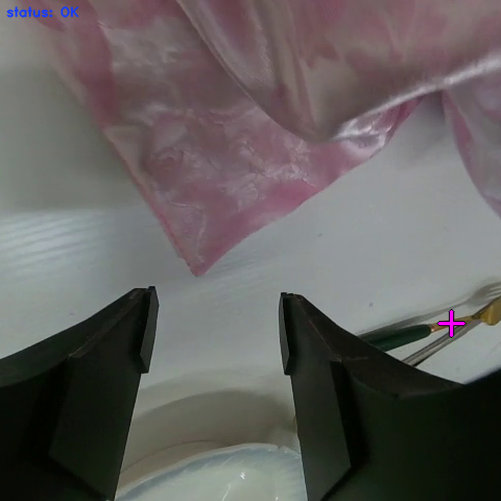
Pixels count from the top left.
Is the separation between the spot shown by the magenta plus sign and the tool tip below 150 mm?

No

